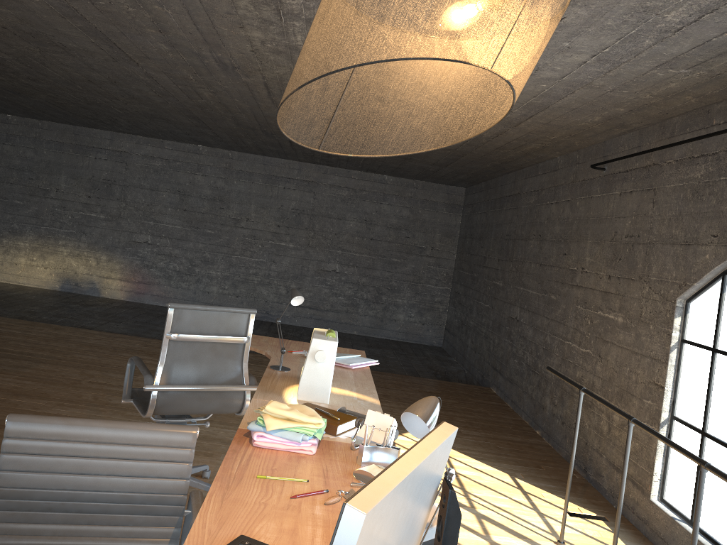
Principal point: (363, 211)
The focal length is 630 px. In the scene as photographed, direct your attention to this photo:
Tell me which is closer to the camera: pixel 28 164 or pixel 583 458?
pixel 583 458

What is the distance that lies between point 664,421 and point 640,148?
6.06 feet

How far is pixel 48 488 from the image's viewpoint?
1.61 m

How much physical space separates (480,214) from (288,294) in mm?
3316

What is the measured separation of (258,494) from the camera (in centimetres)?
165

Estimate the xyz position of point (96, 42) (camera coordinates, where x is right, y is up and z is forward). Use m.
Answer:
(-1.86, 1.18, 4.37)

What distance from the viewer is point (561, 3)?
37.3 inches

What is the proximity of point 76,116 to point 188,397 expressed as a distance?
6937 millimetres

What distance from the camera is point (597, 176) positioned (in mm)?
5065

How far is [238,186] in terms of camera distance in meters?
9.99

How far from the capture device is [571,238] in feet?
17.7

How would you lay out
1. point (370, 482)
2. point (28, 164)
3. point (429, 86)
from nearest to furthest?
point (370, 482)
point (429, 86)
point (28, 164)

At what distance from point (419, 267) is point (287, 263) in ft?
6.91

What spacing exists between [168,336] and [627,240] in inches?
124

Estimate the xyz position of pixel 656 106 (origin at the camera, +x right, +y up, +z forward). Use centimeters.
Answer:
(179, 64, 383)

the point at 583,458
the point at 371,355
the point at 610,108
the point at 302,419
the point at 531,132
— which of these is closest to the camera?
the point at 302,419

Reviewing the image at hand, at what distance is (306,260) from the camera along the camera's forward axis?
32.8 feet

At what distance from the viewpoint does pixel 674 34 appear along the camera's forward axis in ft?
8.83

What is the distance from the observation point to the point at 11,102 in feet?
27.2

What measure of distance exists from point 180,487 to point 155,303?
8.64 meters

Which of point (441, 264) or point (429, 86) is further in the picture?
point (441, 264)

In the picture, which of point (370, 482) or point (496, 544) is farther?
point (496, 544)

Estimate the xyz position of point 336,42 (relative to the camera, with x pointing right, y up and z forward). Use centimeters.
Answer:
(-4, 25, 92)
